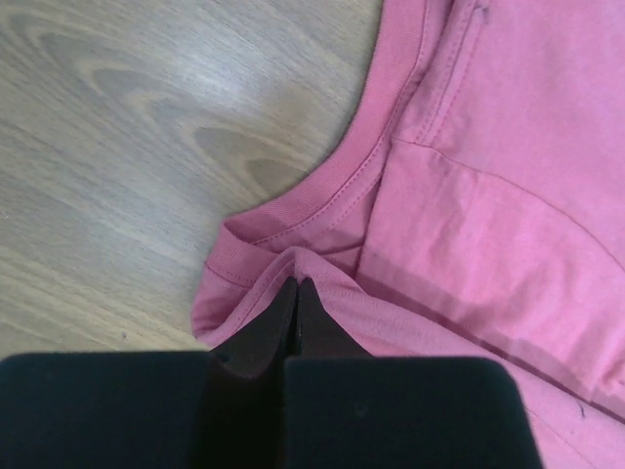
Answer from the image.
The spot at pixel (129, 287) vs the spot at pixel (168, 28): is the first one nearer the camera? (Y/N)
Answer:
N
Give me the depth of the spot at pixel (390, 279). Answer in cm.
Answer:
19.7 centimetres
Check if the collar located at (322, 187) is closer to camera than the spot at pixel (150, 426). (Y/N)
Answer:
N
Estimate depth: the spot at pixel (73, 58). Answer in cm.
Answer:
15.2 centimetres
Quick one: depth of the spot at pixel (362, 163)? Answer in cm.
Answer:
17.7 centimetres
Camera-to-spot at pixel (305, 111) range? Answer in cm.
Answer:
17.0 centimetres
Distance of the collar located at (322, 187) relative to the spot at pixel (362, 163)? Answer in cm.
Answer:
2.1 centimetres
